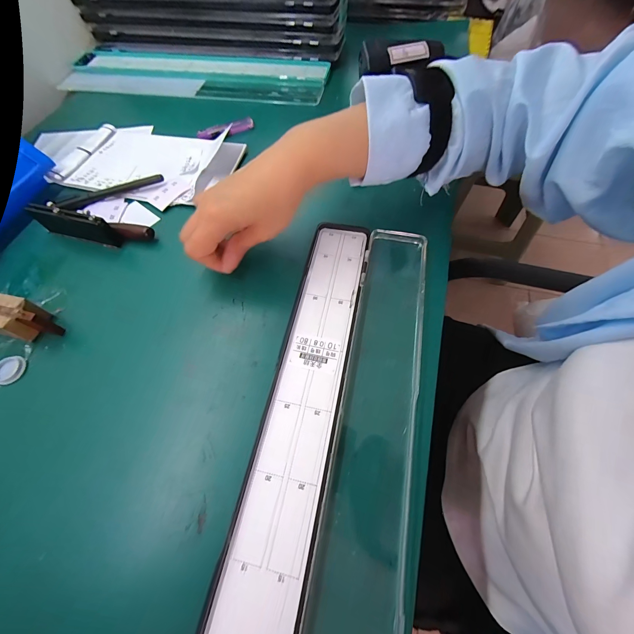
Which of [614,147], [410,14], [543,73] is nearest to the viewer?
[614,147]

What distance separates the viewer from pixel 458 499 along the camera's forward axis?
0.322 meters

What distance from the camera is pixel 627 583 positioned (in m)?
0.146

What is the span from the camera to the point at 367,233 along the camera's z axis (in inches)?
11.97

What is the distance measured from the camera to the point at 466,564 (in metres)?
0.309

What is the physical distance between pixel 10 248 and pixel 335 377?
0.375 m

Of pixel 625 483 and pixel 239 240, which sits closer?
pixel 625 483

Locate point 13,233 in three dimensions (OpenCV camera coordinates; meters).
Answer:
(-0.334, -0.091, 0.323)

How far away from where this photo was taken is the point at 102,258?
1.020 feet

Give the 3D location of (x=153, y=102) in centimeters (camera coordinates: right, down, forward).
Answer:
(-24.9, -32.7, 44.8)

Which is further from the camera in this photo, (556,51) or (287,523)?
(556,51)

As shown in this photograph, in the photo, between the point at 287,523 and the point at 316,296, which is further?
the point at 316,296

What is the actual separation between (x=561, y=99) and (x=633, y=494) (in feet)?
0.857

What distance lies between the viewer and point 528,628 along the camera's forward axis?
0.274 m

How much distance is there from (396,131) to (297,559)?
0.309m

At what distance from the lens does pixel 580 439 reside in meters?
0.193

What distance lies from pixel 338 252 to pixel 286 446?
18.6cm

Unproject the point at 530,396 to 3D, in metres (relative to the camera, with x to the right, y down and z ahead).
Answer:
(0.202, 0.075, 0.278)

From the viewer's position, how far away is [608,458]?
171mm

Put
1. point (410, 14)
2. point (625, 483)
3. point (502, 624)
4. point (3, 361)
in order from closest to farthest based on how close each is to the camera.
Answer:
point (625, 483)
point (3, 361)
point (502, 624)
point (410, 14)

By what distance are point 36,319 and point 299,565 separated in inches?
10.90

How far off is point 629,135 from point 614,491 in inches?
8.15

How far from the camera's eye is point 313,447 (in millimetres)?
211
